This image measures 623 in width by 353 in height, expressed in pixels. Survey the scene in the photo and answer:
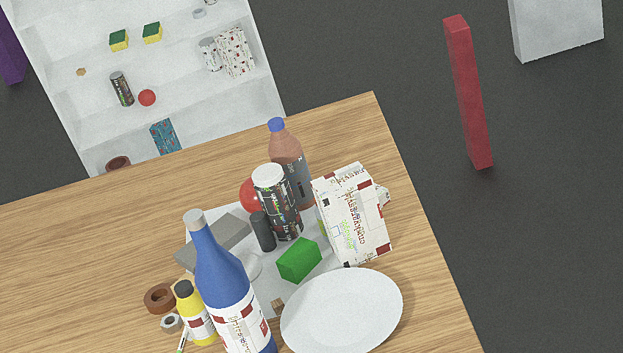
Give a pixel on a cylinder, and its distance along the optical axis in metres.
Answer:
(263, 231), 1.562 metres

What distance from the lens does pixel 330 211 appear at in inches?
55.96

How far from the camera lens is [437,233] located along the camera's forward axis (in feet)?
8.87

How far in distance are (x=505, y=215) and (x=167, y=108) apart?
1.31 meters

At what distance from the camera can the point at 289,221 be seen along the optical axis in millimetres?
1572

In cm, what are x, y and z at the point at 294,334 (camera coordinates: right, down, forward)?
(-2.8, 25.4, 139.2)

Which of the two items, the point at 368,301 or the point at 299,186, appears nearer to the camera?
the point at 368,301

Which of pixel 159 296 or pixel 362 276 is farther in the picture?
pixel 159 296

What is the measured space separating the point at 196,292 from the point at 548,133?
1.87 metres

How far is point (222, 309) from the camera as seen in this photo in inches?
50.54

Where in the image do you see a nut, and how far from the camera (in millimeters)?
(168, 323), 1506 millimeters

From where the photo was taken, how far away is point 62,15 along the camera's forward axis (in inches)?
122.94

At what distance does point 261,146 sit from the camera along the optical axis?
188.0 centimetres

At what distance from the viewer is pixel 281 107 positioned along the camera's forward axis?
3.34 m

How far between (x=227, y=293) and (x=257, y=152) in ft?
2.10

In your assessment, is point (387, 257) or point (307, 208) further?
point (307, 208)

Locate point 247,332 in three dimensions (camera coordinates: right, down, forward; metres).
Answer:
(-0.097, 0.236, 1.318)

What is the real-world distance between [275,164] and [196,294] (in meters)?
0.28

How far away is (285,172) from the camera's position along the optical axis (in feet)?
5.29
